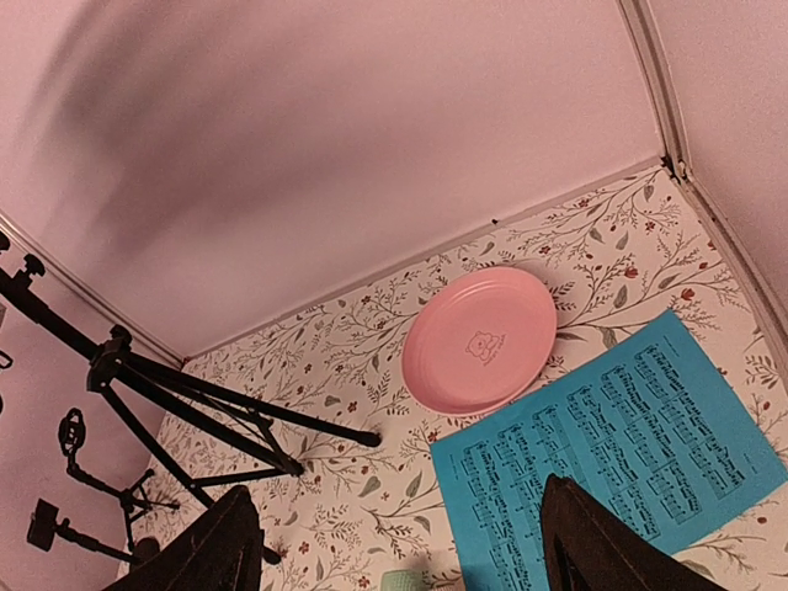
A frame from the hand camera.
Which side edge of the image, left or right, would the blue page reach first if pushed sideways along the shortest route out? Right
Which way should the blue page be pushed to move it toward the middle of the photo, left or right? Left
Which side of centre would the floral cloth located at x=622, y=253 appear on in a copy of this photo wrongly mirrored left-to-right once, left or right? Left
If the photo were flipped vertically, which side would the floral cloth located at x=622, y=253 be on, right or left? Right
